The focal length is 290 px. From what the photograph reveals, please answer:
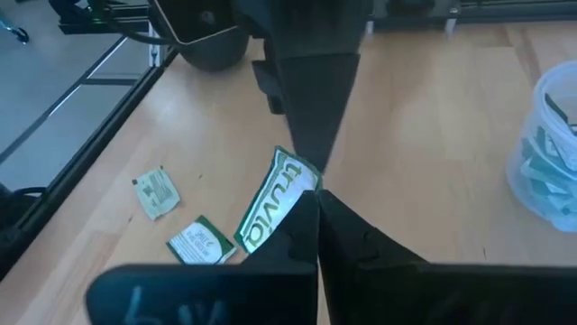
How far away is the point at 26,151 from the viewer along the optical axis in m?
1.626

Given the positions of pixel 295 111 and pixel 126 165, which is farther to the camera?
pixel 126 165

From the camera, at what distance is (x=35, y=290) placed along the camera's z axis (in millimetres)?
248

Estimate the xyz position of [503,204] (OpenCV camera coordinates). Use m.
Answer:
(0.175, 0.035, 0.235)

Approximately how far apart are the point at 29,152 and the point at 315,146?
2086 mm

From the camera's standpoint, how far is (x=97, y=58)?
2.216m

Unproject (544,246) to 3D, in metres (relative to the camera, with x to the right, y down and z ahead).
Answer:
(0.187, 0.062, 0.211)

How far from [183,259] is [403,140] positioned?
23.2cm

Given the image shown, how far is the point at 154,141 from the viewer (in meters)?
0.346

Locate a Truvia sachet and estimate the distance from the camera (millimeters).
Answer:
(273, 203), 126 millimeters

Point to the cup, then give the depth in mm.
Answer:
(550, 143), 185 mm

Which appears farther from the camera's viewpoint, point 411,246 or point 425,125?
point 425,125

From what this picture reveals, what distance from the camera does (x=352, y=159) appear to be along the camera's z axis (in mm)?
286

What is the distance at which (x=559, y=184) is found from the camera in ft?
0.639

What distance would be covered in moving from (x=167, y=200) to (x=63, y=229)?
0.106 m

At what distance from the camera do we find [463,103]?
1.022 ft

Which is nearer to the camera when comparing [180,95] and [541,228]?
[541,228]

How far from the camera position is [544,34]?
0.364 metres

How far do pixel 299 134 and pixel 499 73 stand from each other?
0.337 meters
